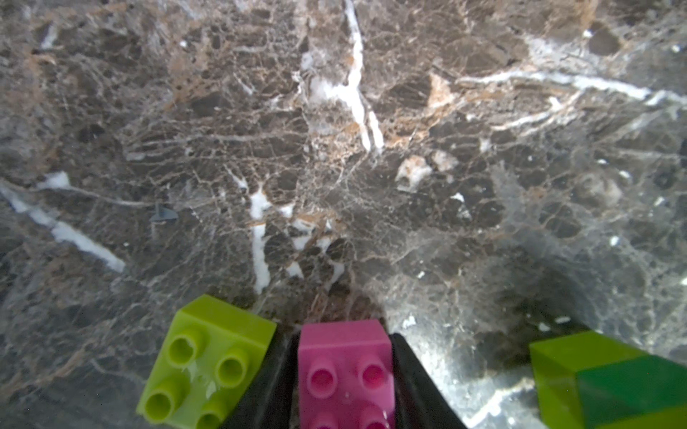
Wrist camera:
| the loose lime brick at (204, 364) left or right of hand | Left. |
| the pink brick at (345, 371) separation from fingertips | 1.9 cm. |
